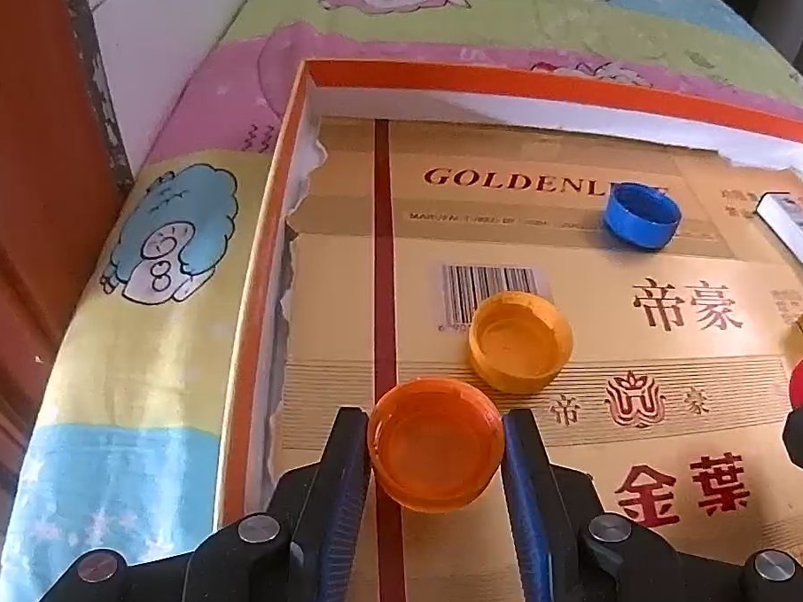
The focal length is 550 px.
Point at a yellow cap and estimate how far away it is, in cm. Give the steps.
Location: (519, 339)
Endpoints: (479, 304), (553, 378)
Size in pixels = √((553 − 479)² + (378 − 304)²) = 105 px
Real size ≈ 3.1 cm
Distance from the camera = focal length × real size / size in pixels = 550 × 3.1 / 105 = 16.2 cm
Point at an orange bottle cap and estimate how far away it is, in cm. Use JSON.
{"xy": [437, 443], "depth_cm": 12.1}
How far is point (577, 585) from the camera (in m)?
0.069
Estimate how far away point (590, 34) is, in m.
0.362
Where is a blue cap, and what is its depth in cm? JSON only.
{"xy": [643, 216], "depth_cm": 21.3}
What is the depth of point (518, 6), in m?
0.380
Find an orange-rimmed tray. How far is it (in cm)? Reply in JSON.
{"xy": [557, 85], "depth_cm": 24.0}
